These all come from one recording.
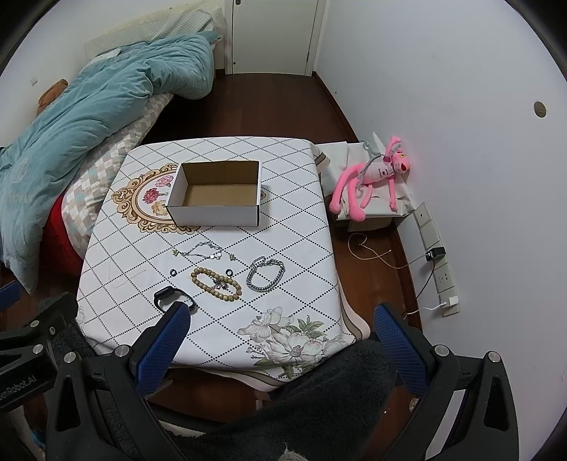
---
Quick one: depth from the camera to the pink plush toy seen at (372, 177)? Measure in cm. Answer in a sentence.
The camera is 84.7 cm from the pink plush toy seen at (372, 177).
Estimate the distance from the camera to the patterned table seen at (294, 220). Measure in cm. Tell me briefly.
About 45.8 cm from the camera.
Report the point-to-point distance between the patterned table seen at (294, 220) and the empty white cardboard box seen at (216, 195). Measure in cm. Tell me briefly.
Just about 18.2 cm.
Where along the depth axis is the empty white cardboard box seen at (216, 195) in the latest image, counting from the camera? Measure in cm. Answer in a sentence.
The empty white cardboard box seen at (216, 195) in the latest image sits about 46.7 cm away.
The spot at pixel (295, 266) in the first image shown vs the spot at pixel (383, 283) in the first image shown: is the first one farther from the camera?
nope
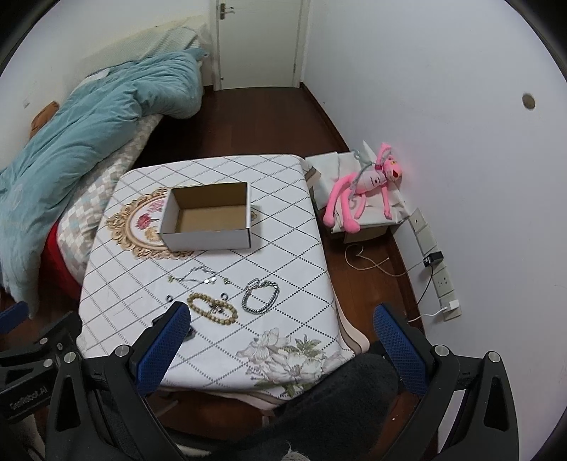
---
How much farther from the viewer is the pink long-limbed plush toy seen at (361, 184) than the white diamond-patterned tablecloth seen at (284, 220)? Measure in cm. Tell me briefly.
37.4 cm more distance.
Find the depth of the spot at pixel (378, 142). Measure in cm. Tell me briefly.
91.5 cm from the camera.
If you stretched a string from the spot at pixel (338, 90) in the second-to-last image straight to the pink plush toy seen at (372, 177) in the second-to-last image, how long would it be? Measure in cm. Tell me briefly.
My estimate is 106.5 cm.
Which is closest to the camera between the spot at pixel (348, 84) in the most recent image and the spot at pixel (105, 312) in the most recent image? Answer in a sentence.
The nearer one is the spot at pixel (105, 312) in the most recent image.
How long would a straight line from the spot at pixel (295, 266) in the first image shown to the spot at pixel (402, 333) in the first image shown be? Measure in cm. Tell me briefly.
Roughly 33.4 cm in a straight line.
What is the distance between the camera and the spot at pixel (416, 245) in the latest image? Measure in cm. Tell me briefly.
Roughly 76.5 cm.
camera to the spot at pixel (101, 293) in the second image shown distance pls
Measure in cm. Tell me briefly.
35.3 cm.
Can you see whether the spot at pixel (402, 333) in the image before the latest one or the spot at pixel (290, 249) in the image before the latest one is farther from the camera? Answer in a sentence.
The spot at pixel (290, 249) in the image before the latest one is deeper.
